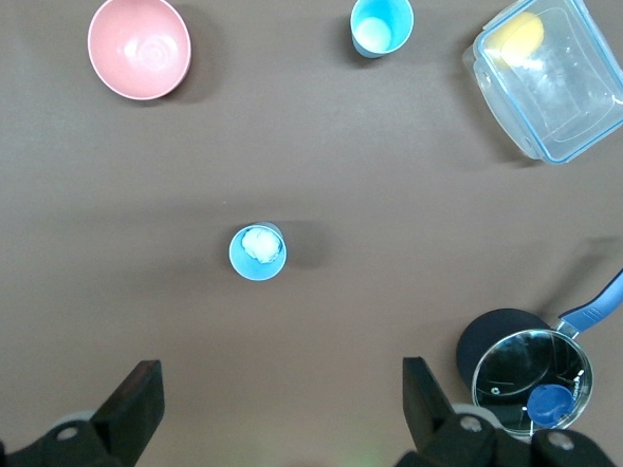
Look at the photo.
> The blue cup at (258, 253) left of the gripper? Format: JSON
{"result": true}
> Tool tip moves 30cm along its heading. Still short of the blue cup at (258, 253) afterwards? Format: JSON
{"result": true}
